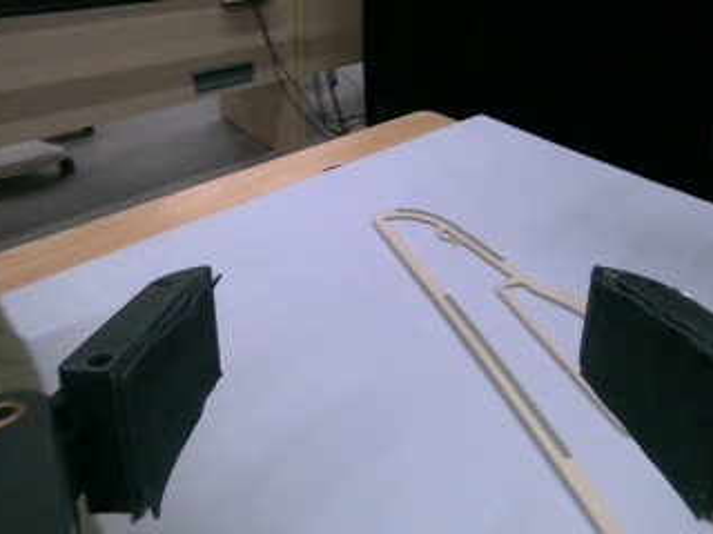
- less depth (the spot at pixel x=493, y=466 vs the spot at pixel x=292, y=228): spot at pixel x=493, y=466
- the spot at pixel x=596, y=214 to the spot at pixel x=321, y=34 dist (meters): 1.378
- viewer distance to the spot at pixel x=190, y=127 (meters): 2.028
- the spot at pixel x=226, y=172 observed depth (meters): 1.731
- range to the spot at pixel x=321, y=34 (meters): 1.612
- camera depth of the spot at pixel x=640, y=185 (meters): 0.553
